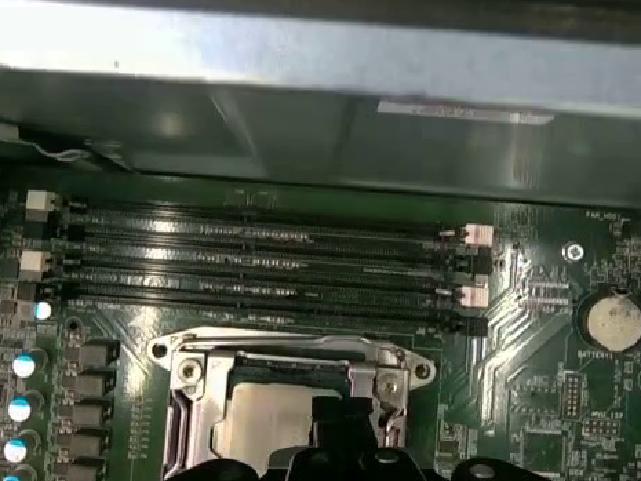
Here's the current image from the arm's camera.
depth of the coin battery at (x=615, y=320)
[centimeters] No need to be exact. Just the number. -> 19
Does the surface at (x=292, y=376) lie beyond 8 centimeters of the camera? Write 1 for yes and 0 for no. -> 1
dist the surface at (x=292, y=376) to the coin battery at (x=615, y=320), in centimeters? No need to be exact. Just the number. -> 11
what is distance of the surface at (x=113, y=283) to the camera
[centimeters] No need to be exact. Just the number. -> 19
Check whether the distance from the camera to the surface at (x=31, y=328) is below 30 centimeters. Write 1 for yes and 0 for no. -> 1
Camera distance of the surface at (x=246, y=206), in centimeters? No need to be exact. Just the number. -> 20
